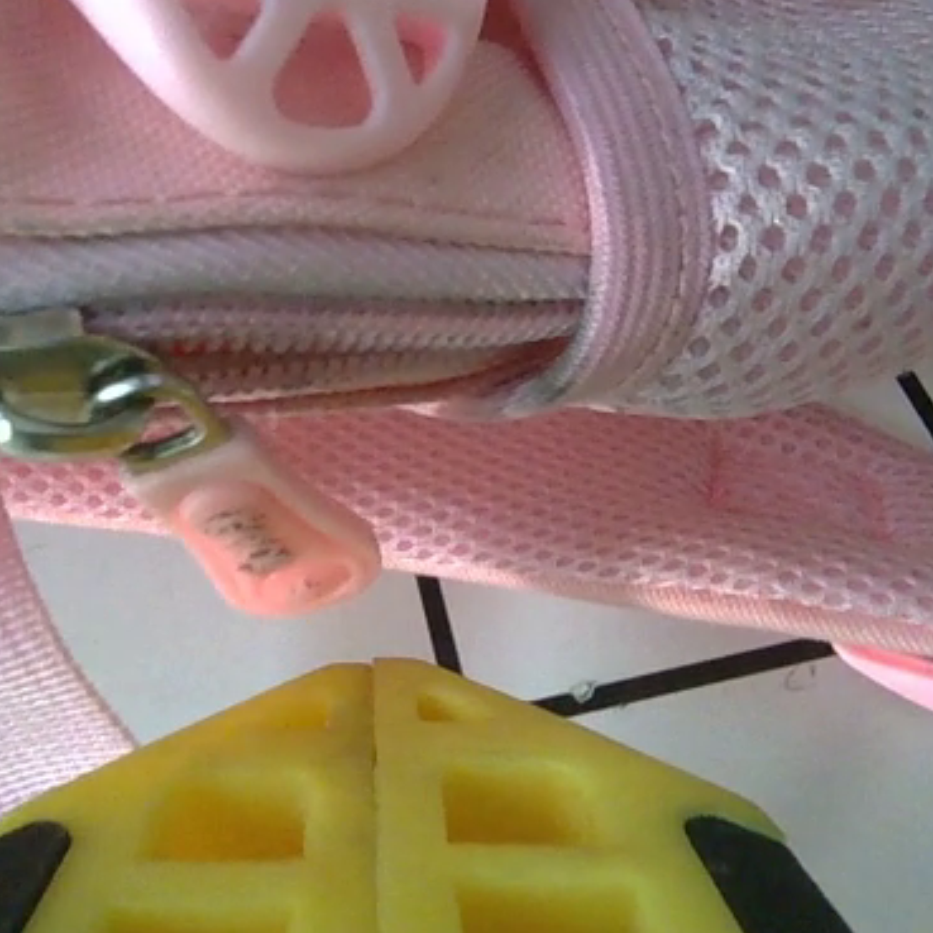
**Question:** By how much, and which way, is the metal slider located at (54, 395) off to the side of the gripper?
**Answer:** 2.0 centimeters left.

